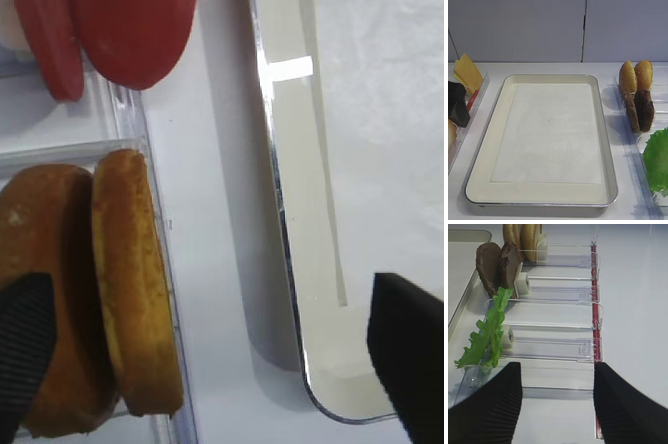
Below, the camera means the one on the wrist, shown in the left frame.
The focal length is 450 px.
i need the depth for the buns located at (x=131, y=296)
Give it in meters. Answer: 0.12
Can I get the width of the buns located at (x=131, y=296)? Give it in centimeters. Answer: 2
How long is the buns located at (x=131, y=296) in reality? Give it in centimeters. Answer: 8
